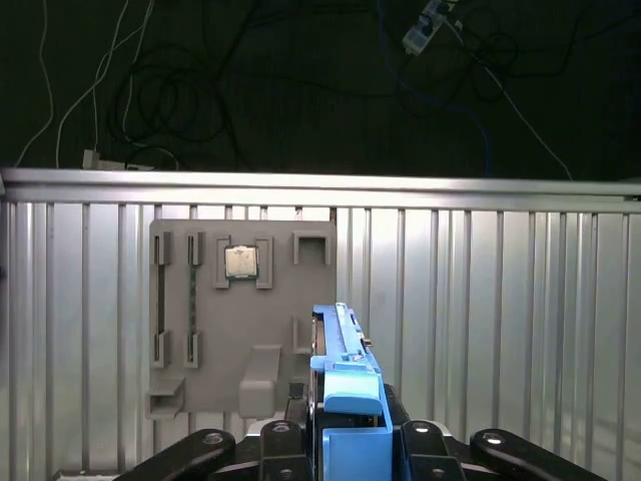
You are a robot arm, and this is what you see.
Question: If pixel size alone were used to judge real size, would that method overestimate or underestimate the disk relative to the square chip located at column 239, row 262?
Answer: Overestimate.

Question: If a cloth is pulled across the picture starting from the left edge, which gets covered first: the square chip located at column 239, row 262 or the disk?
Answer: The square chip.

Question: If the disk drifted to the right in the image, would it gain clearance from the square chip located at column 239, row 262?
Answer: Yes.

